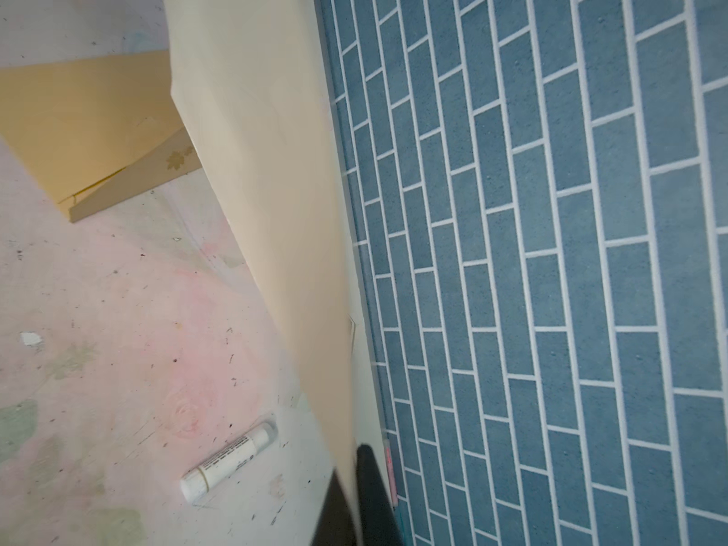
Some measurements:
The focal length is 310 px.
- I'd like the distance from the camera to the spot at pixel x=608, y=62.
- 13.8 inches
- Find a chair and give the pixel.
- chair not visible
